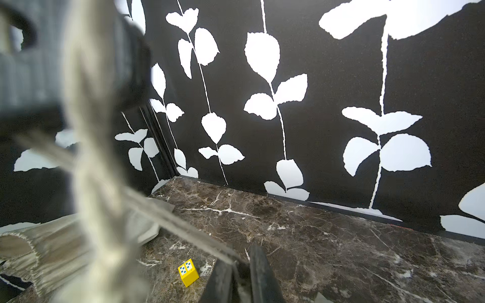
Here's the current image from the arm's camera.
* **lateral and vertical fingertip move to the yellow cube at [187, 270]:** left by 10.7 centimetres, then down by 25.7 centimetres
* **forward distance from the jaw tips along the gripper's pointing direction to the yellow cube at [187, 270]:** 14.5 centimetres
